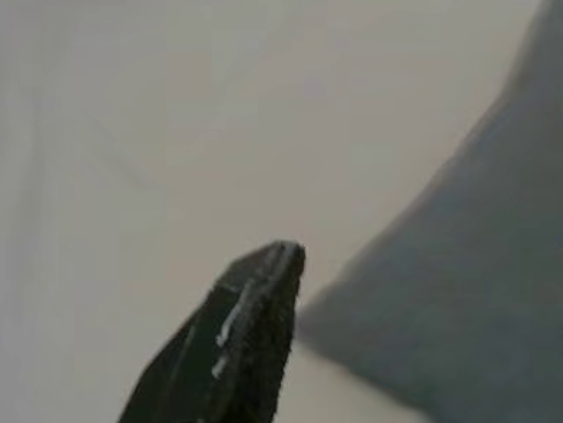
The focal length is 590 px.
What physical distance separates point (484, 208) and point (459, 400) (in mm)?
128

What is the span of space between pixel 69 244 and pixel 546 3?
442mm

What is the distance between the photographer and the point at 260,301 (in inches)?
3.44

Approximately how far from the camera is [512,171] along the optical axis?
38.5 cm

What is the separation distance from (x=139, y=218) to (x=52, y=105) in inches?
7.65

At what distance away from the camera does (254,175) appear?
0.47 metres

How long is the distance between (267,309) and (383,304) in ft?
0.93

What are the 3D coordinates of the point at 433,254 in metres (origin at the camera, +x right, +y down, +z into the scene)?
(0.098, 0.028, 0.371)

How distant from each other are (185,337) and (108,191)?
1.420ft

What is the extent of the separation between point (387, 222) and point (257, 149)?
0.14 m

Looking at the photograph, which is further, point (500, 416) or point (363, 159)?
point (363, 159)

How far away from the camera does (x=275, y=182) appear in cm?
46.0

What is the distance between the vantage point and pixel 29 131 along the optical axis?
1.849ft

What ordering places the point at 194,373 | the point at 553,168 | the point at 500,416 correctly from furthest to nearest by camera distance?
the point at 553,168 → the point at 500,416 → the point at 194,373

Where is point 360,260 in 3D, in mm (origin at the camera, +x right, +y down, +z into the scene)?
(53, 32, 392)

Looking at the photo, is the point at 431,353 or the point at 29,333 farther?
the point at 29,333

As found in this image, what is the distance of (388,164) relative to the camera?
446mm

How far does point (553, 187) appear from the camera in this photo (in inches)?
14.13

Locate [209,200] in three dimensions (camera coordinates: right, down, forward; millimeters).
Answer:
(-54, -9, 464)

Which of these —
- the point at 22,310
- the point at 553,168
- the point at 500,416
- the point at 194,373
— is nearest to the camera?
the point at 194,373

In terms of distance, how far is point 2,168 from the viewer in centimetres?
53.7

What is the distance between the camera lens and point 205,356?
0.253ft

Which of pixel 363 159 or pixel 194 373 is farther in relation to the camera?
pixel 363 159
